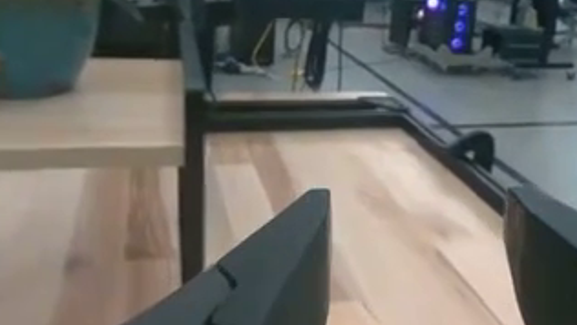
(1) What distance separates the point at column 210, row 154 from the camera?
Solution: The depth is 0.675 metres.
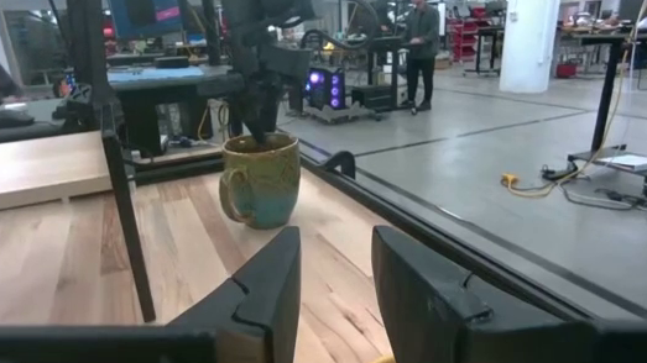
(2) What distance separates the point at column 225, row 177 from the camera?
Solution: The depth is 0.490 metres.
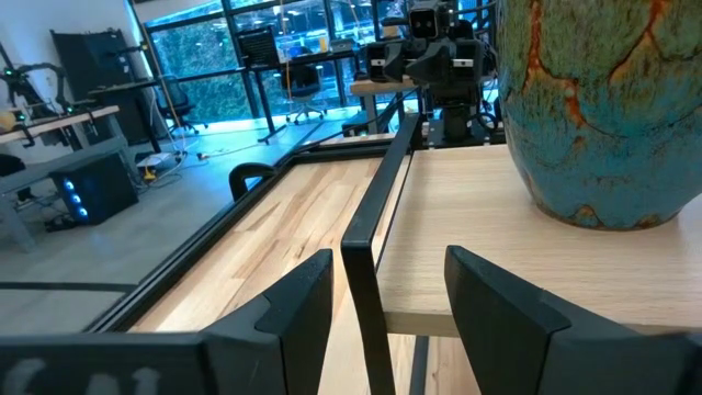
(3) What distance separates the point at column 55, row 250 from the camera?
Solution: The depth is 2.954 metres.
